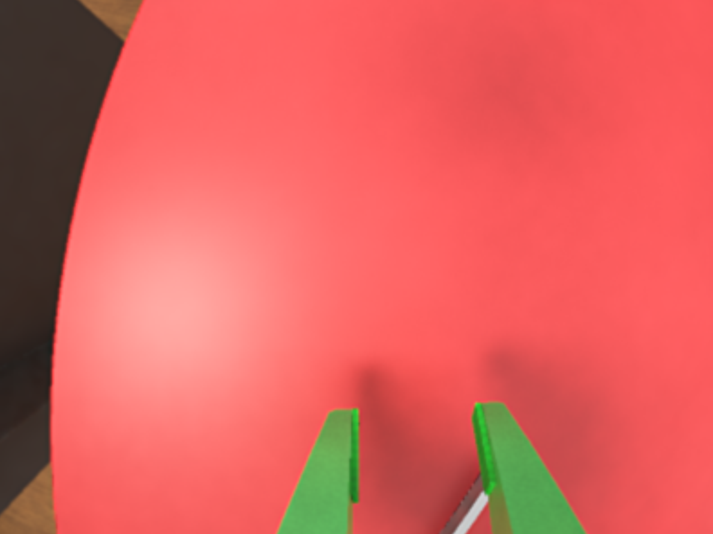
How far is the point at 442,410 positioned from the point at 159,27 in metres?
0.162

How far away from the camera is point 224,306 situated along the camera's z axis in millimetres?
133

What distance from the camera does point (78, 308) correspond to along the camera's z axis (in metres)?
0.129

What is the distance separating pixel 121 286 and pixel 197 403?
4.6 centimetres

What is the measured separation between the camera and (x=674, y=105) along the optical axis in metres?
0.140

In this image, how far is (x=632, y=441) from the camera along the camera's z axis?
0.522ft

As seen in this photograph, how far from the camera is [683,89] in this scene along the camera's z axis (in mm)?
140

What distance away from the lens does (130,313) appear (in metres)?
0.131

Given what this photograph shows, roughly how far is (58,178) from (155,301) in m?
0.640

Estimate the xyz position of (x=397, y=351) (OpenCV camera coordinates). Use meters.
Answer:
(0.013, 0.028, 0.141)

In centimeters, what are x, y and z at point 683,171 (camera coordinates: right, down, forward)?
(13.8, -3.7, 14.4)

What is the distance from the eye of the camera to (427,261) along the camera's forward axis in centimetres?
13.8

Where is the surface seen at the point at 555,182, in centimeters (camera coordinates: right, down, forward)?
(6.9, -2.9, 13.9)

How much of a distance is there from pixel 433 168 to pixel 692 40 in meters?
0.147

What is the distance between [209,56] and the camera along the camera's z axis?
12.2 cm

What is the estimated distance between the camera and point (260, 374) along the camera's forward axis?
0.138 m
